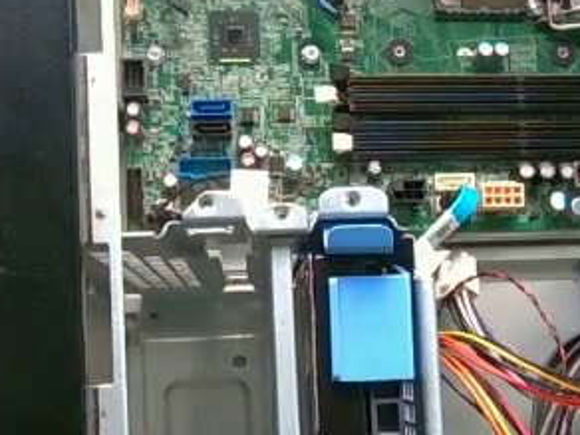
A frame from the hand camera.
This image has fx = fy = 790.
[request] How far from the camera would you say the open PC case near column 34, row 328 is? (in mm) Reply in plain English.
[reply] The camera is separated from the open PC case near column 34, row 328 by 172 mm.
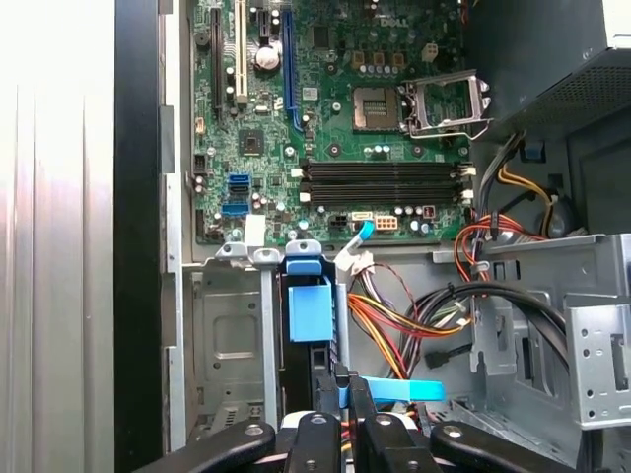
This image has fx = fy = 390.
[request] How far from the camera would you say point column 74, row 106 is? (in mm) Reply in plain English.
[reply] The camera is separated from point column 74, row 106 by 334 mm.
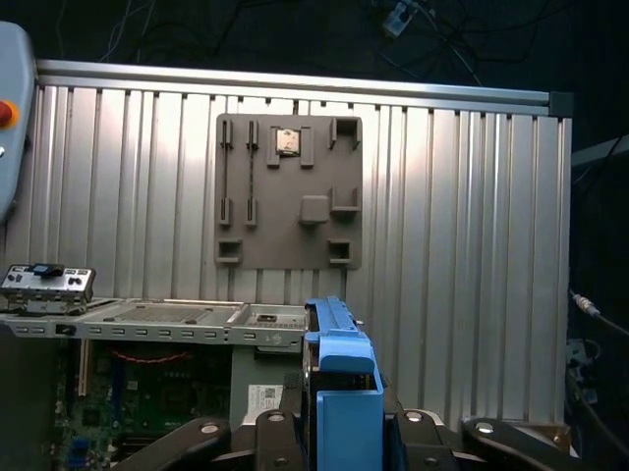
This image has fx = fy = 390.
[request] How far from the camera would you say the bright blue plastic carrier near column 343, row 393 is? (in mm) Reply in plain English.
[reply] The camera is separated from the bright blue plastic carrier near column 343, row 393 by 113 mm.
